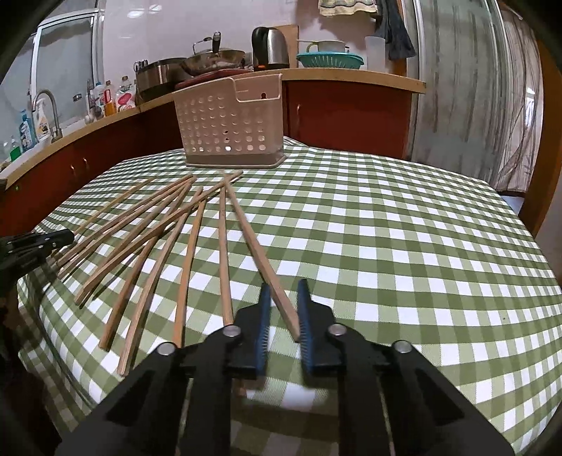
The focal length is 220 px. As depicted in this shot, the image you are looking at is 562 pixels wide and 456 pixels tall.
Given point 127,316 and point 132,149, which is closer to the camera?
point 127,316

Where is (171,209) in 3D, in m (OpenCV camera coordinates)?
(-0.128, -0.031, 0.225)

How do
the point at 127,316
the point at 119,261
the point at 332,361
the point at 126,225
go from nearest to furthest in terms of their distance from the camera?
the point at 332,361 → the point at 127,316 → the point at 119,261 → the point at 126,225

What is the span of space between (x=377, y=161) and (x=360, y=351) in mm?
340

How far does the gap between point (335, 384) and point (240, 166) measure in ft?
1.021

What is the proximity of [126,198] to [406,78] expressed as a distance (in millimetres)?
709

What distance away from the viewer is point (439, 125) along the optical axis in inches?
39.06

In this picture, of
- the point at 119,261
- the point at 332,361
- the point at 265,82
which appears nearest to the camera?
the point at 332,361

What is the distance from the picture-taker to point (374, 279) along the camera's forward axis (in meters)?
0.142

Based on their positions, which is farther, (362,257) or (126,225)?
(126,225)

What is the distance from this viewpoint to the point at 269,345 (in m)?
0.108

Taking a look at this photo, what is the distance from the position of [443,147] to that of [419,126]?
0.234 m

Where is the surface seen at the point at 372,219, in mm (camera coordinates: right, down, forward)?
(89, -17, 199)

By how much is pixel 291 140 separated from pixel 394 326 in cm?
55.7

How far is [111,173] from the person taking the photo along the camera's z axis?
1.469ft

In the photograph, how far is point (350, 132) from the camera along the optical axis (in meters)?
0.579

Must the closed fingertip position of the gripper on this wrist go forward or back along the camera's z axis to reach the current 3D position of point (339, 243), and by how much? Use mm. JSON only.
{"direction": "forward", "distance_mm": 45}

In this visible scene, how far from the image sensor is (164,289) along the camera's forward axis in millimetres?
142

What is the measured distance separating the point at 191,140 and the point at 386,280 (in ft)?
1.172

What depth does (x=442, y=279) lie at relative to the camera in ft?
0.437

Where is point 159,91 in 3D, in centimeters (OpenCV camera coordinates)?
(-62.1, -73.5, 77.0)

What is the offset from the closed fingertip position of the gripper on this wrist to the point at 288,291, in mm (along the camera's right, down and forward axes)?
(3, -1, 9)

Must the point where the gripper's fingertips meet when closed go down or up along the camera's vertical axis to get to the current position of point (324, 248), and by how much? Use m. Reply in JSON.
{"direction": "up", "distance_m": 0.027}

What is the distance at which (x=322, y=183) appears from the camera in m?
0.266

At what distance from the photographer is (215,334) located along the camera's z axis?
77mm

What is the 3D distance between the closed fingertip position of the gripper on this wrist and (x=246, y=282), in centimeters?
3.1

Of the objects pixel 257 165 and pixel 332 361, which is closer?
pixel 332 361
